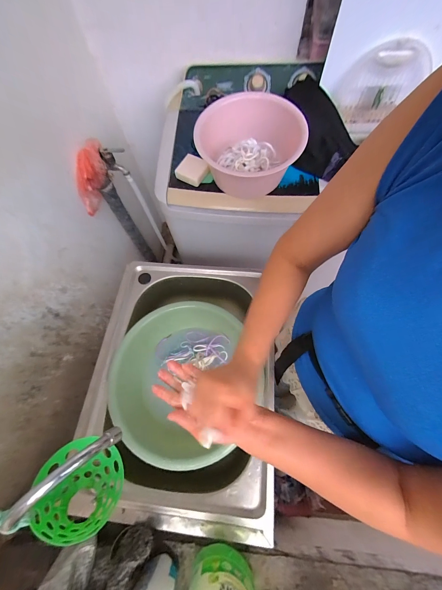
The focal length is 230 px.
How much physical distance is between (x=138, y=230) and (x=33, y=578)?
101.9 cm

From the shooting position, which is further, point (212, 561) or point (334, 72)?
point (334, 72)

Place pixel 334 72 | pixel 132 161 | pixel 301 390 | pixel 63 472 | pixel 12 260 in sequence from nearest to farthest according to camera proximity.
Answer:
pixel 63 472
pixel 301 390
pixel 12 260
pixel 334 72
pixel 132 161

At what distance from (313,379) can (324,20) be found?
2.993ft

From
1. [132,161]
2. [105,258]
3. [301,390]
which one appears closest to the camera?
[301,390]

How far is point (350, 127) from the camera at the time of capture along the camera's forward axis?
0.74 m

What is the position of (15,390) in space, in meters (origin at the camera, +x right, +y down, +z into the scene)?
(-0.479, 0.223, 0.542)

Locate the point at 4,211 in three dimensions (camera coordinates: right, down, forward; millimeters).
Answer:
(-469, -180, 504)

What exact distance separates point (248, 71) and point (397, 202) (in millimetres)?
768

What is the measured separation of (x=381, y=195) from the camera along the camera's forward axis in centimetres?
23.7

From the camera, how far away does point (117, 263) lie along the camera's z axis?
951mm

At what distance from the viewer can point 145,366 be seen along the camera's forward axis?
0.65m

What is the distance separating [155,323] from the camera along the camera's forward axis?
26.24 inches

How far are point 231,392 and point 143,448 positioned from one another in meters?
0.37

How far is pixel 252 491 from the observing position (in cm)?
49.3

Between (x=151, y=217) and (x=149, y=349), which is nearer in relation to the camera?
(x=149, y=349)

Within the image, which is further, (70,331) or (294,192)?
(70,331)

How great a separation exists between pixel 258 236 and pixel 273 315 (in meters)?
0.40

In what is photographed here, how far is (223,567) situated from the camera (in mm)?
412

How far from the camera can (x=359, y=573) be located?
1.483 feet

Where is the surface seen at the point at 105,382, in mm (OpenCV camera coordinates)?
(-296, 224, 595)

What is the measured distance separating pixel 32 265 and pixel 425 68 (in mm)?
1130

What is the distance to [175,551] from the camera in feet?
1.56
